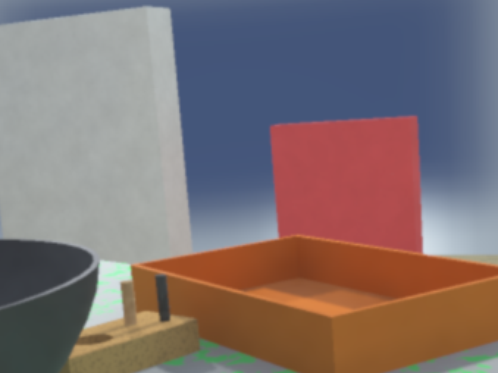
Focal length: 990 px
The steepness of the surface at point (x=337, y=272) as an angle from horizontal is 90 deg.
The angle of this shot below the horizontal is 6 deg.
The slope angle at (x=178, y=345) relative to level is 90 deg.
